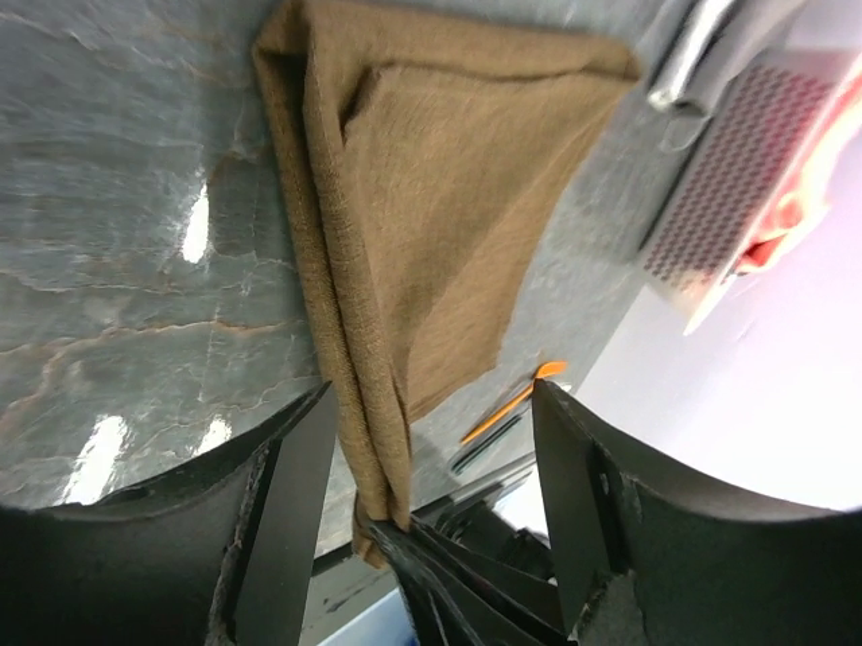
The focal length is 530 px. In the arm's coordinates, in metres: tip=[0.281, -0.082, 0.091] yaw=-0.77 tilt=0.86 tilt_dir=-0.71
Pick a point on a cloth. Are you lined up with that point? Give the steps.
Cloth: at (433, 135)
Where the gripper would land if lowered straight down: (252, 264)
Error right in the image: about 0.082 m
Error up in the image: about 0.020 m
Image right, in the arm's axes = (cos(yaw), sin(yaw)) = (cos(-0.77), sin(-0.77)) = (0.718, -0.696)
Image up, in the arm's axes = (-sin(yaw), cos(yaw)) = (0.696, 0.718)
Move = error right * image right + error up * image up = 0.082 * (0.718, -0.696) + 0.020 * (0.696, 0.718) = (0.073, -0.043) m
Target = tip + move = (0.281, -0.082) + (0.073, -0.043) = (0.354, -0.125) m
Length of the move = sqrt(0.073^2 + (-0.043)^2) = 0.085 m
Lined up (within 0.02 m)? 0.085 >= 0.02, so no
